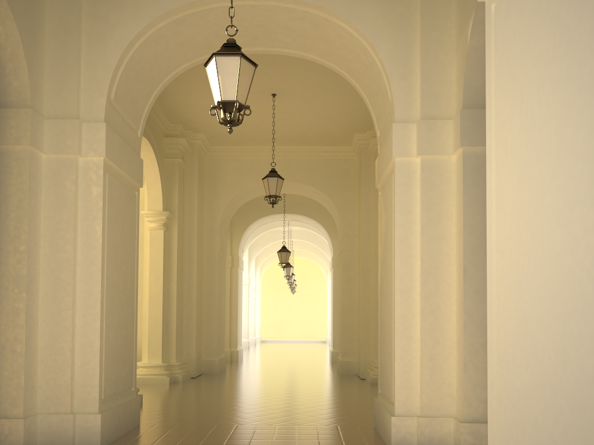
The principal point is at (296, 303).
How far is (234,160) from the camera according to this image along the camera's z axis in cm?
1487

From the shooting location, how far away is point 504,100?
2.83 m

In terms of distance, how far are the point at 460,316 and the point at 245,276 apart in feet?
75.5

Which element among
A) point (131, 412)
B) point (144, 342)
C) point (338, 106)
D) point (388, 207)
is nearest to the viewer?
point (388, 207)

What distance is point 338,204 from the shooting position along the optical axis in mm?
14781

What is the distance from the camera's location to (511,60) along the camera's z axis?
2740mm

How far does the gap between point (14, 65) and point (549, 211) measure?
608 cm

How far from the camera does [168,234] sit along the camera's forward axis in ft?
42.8

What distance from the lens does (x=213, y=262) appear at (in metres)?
14.8

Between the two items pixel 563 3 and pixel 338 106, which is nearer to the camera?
pixel 563 3

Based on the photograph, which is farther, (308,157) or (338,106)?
(308,157)

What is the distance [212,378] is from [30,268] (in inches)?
317

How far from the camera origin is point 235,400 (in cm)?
994

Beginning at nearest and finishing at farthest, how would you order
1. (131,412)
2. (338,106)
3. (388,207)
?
(388,207)
(131,412)
(338,106)

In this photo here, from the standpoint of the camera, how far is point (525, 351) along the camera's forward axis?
8.33 feet

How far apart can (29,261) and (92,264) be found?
0.69m

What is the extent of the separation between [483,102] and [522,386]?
4.38 m

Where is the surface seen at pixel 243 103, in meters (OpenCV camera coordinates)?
(-0.50, -1.85, 4.69)

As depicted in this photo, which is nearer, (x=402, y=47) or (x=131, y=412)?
(x=402, y=47)

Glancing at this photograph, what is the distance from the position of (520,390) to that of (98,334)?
5.08 m

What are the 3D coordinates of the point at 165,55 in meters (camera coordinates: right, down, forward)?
(-1.84, -3.47, 7.10)

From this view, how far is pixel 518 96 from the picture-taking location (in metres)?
2.65

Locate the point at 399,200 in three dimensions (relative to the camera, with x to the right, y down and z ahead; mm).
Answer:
(1262, -1267, 6225)
